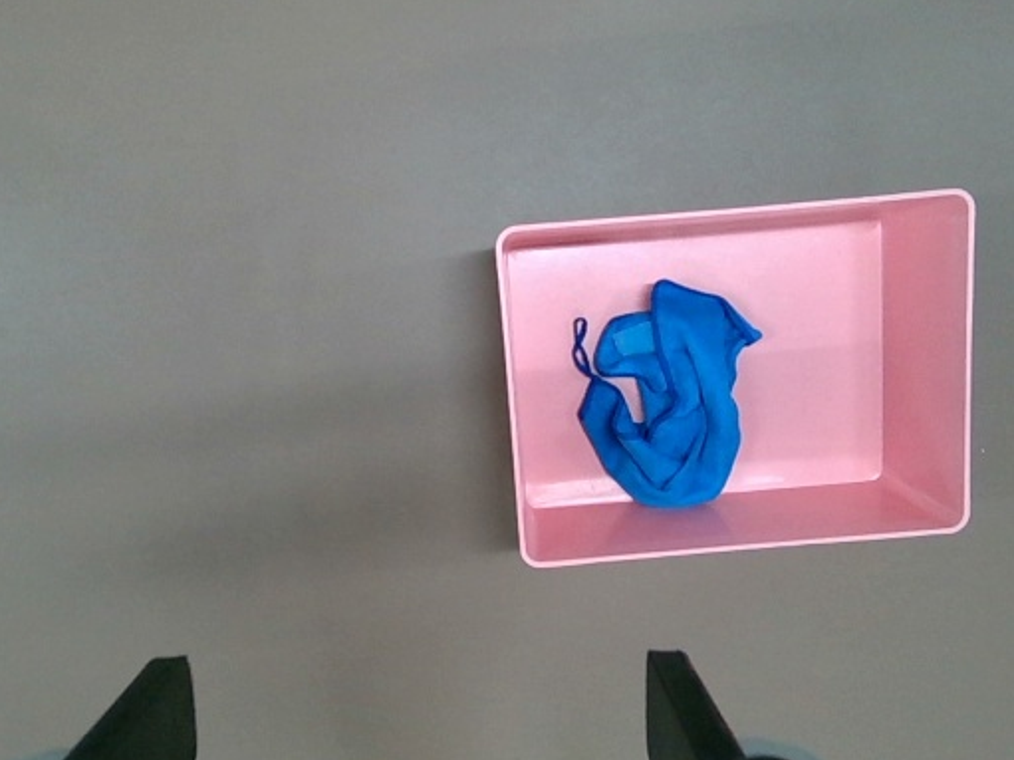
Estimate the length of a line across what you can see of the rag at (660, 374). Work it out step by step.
True span: about 17.7 cm
Edge pixels: (635, 501), (678, 285)
Apparent span = sqrt((678 - 635)^2 + (501 - 285)^2) = 220 px
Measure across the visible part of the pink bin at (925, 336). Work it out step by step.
True span: about 33.6 cm
Edge pixels: (508, 398), (971, 360)
Apparent span = sqrt((971 - 508)^2 + (398 - 360)^2) = 465 px
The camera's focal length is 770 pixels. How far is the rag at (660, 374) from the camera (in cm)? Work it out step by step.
Depth = focal length * true span / apparent span = 770 * 17.7 / 220 = 62.0 cm
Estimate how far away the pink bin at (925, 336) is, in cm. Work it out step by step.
Depth = focal length * true span / apparent span = 770 * 33.6 / 465 = 55.6 cm
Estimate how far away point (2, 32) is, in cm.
59.3
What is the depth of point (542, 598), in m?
0.663
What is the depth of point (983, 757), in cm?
68.0
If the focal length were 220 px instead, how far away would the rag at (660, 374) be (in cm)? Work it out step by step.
Depth = focal length * true span / apparent span = 220 * 17.7 / 220 = 17.7 cm
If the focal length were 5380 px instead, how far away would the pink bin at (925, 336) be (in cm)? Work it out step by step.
Depth = focal length * true span / apparent span = 5380 * 33.6 / 465 = 388.7 cm
